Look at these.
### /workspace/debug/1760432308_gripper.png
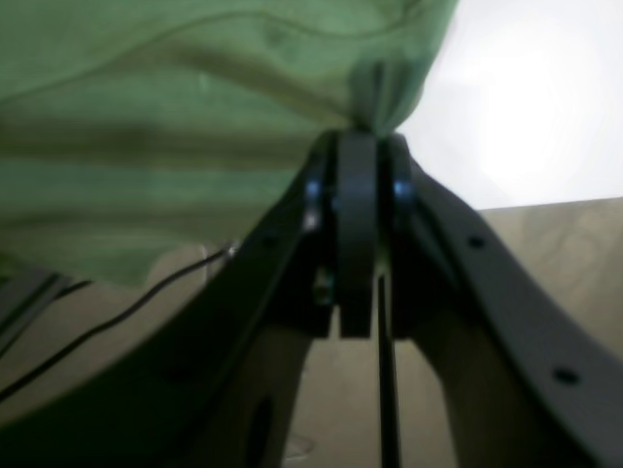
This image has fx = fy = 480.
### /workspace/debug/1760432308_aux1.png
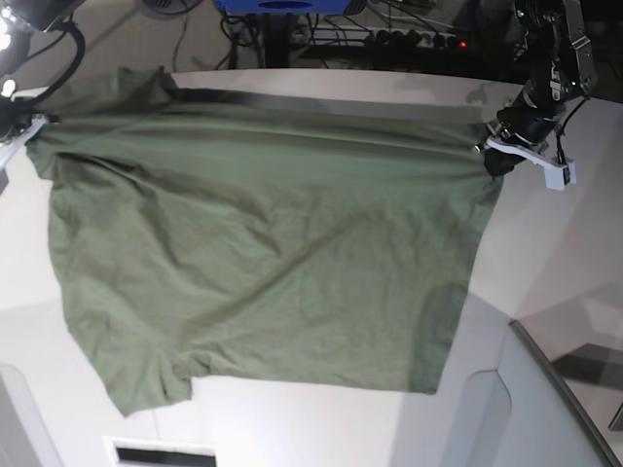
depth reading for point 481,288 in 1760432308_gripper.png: 6.9 centimetres
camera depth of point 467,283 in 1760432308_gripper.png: 7.1 centimetres
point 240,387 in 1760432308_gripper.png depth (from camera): 6.4 centimetres
